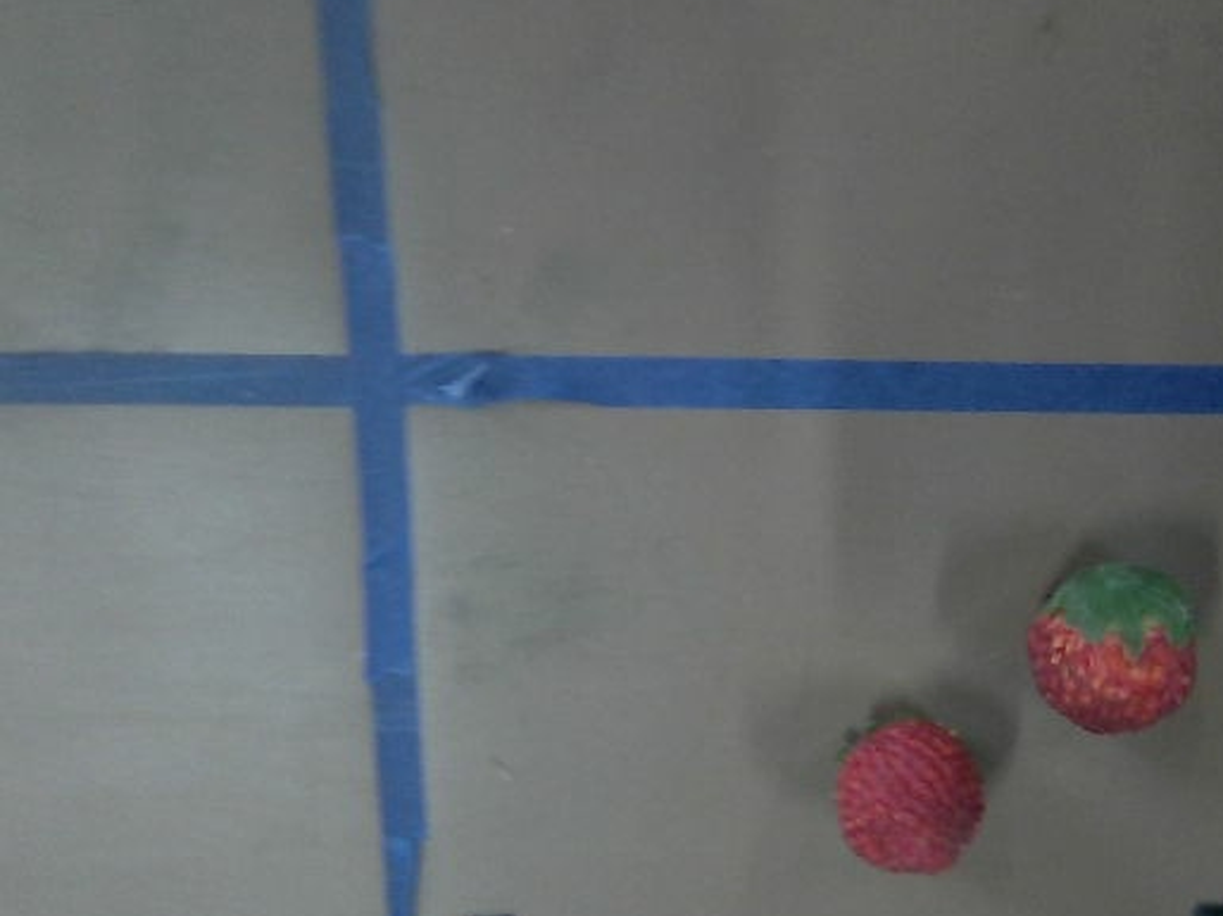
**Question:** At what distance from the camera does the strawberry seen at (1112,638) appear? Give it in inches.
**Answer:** 8.1

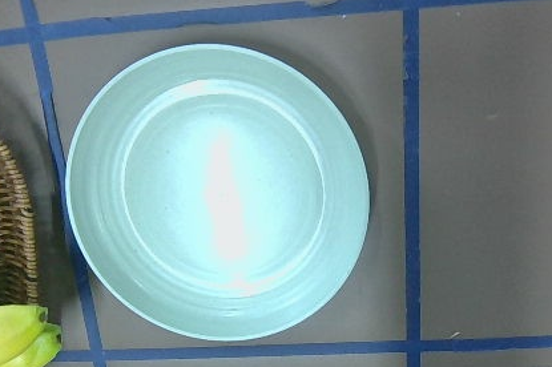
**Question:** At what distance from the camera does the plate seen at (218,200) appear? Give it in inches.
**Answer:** 16.4

